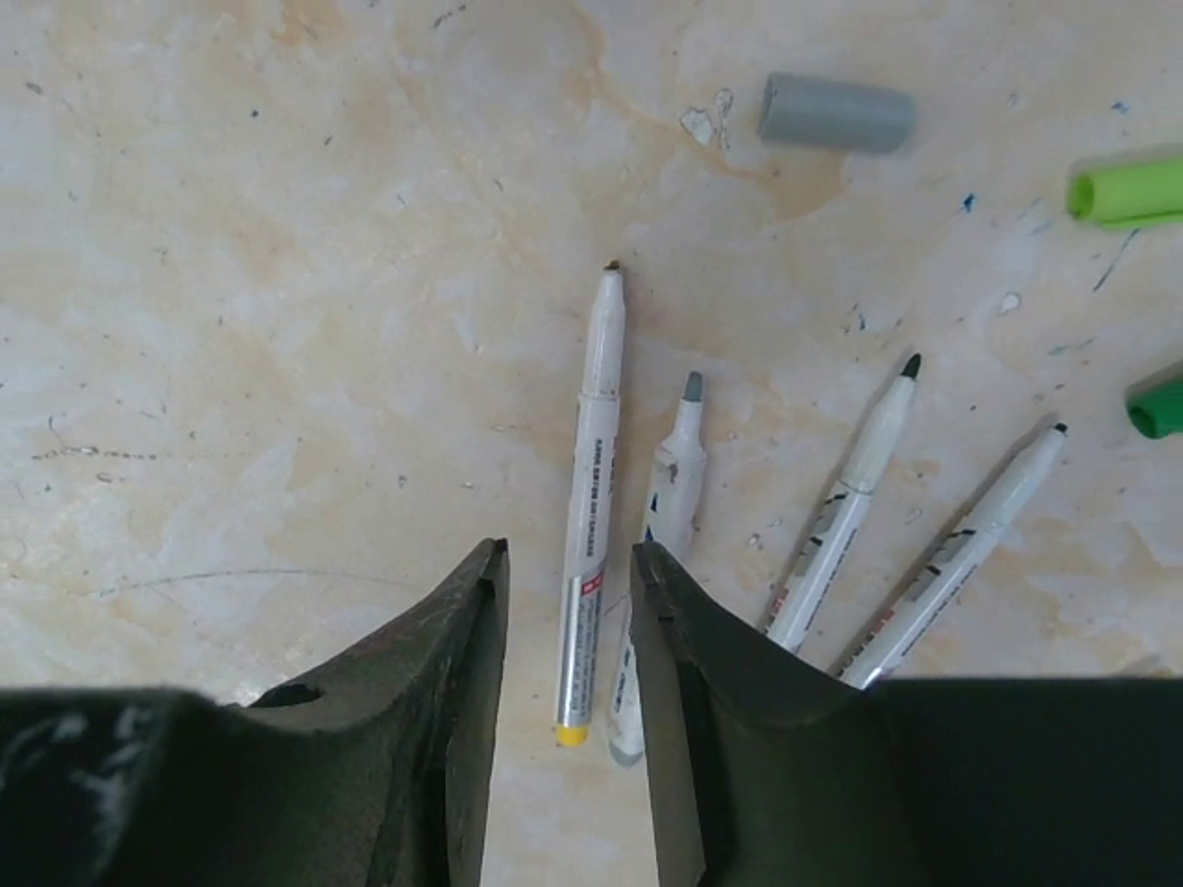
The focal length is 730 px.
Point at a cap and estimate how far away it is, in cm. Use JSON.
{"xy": [1139, 194], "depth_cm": 15.3}
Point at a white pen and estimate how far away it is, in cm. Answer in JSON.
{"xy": [967, 546], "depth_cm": 18.0}
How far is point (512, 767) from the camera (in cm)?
21.5
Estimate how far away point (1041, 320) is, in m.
0.17
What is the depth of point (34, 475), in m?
0.19
